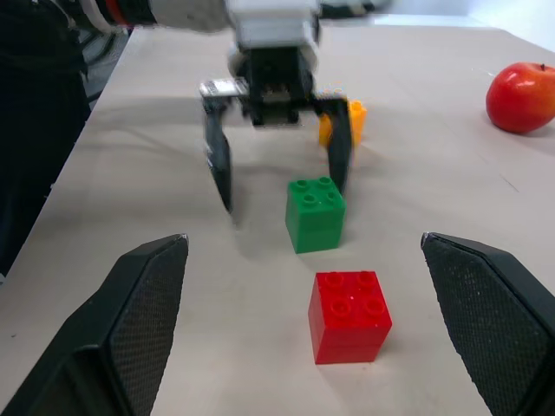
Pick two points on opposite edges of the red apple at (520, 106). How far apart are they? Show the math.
True span ~ 7.4 cm
Edges: (520, 61), (520, 133)
Span in the image = 133 - 61 = 72 px
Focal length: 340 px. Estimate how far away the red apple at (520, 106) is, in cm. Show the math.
Depth = focal length * true span / span in the image = 340 * 7.4 / 72 = 34.9 cm
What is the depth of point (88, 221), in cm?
23.7
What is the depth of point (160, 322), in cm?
7.8
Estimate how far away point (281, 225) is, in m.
0.24
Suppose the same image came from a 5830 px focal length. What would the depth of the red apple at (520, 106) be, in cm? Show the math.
Depth = focal length * true span / span in the image = 5830 * 7.4 / 72 = 599.2 cm
